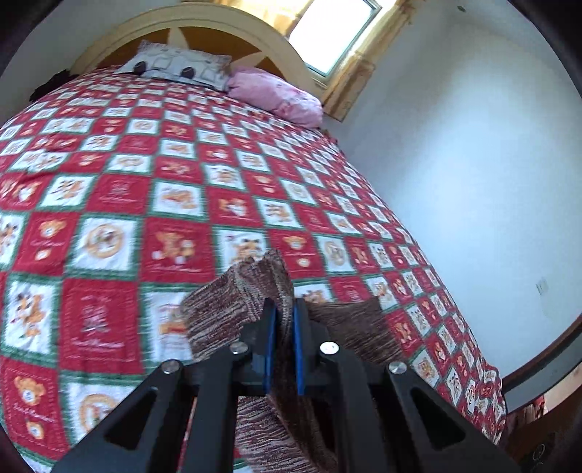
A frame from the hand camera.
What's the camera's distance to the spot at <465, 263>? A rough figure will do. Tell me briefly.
The distance from the camera to the spot at <465, 263> is 115 cm.
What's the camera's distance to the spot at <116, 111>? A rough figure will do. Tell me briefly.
The distance from the camera to the spot at <116, 111> is 39 cm.
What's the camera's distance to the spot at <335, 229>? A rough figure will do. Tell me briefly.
The distance from the camera to the spot at <335, 229> is 48 cm.
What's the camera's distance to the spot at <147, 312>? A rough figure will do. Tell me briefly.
The distance from the camera to the spot at <147, 312> is 19 cm.
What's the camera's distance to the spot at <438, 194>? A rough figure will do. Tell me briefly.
The distance from the camera to the spot at <438, 194> is 136 cm.
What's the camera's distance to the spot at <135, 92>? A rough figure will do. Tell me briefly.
The distance from the camera to the spot at <135, 92> is 53 cm.
